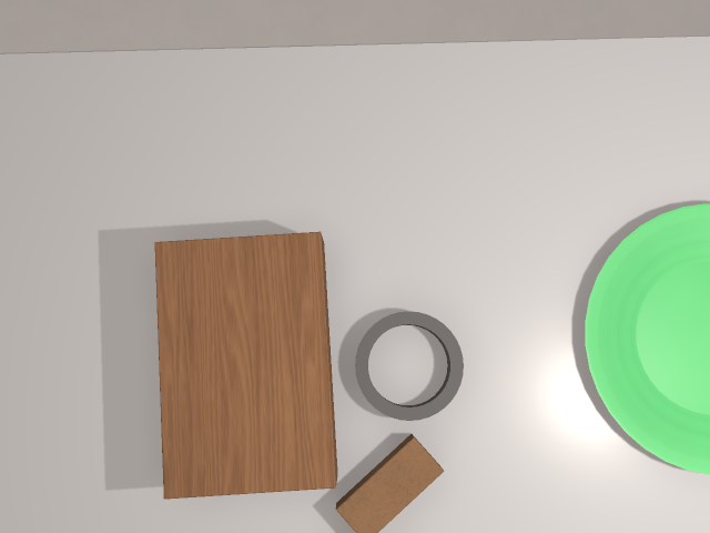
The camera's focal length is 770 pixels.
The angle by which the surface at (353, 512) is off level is 0°.
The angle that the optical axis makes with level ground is 84°.
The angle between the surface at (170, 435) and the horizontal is 0°.
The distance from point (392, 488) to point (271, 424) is 0.127 m.
